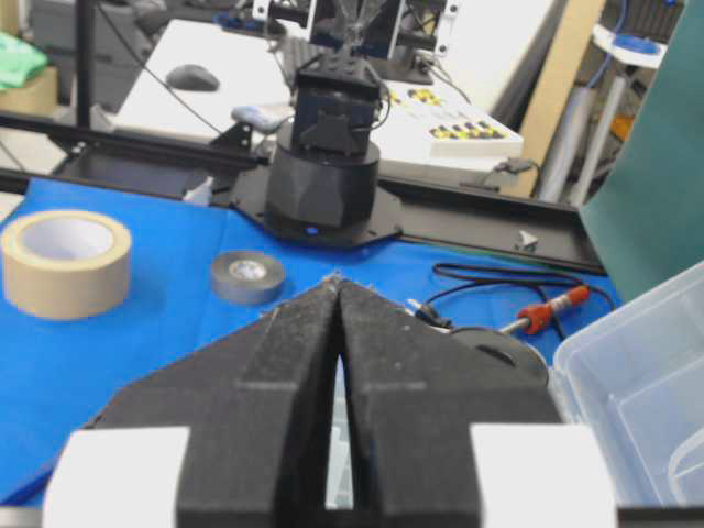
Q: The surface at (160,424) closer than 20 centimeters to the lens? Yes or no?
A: yes
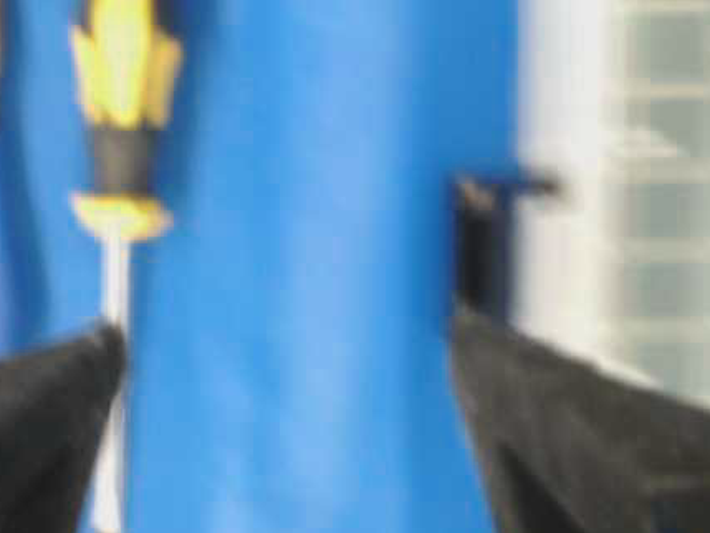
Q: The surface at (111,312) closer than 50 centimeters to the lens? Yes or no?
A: yes
